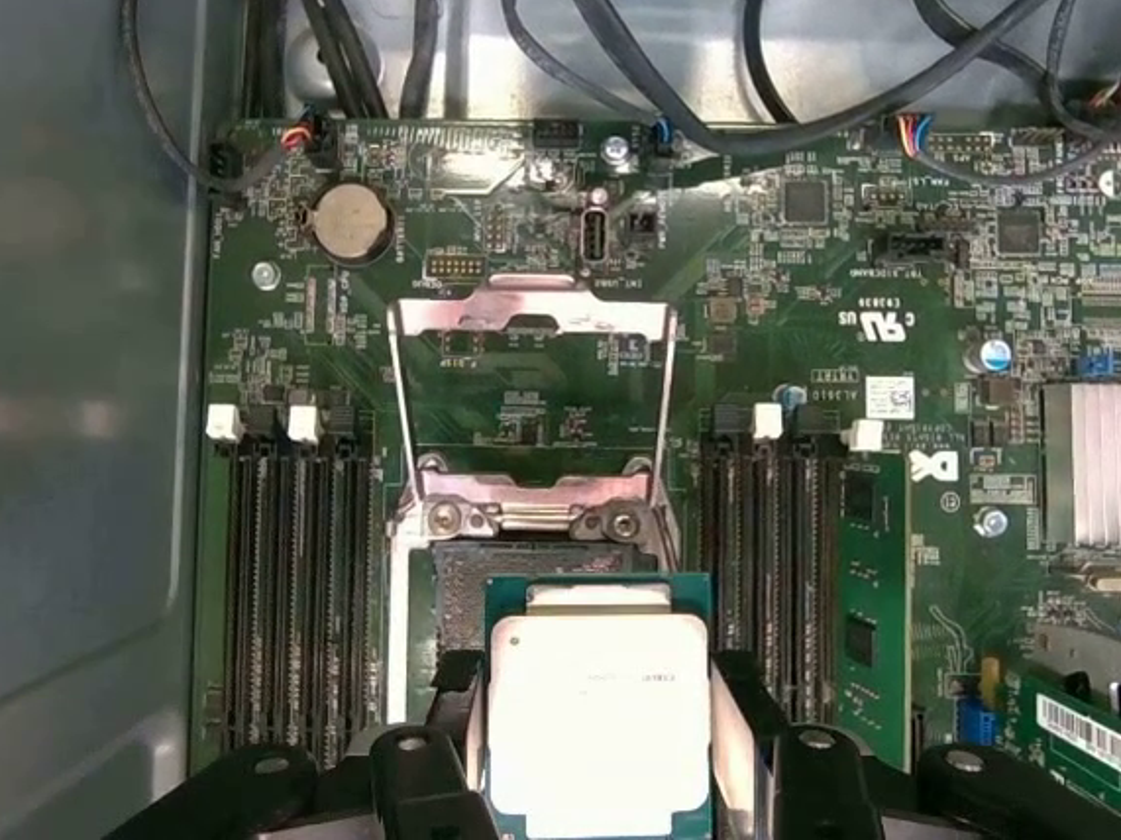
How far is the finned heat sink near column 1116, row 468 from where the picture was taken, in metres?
0.191 metres.

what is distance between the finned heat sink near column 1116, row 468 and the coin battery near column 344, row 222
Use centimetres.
20.6 centimetres.

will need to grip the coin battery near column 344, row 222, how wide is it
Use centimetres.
2.3 centimetres.

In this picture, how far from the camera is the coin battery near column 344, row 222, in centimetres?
20.6 centimetres.

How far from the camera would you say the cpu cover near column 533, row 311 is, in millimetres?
201 millimetres.

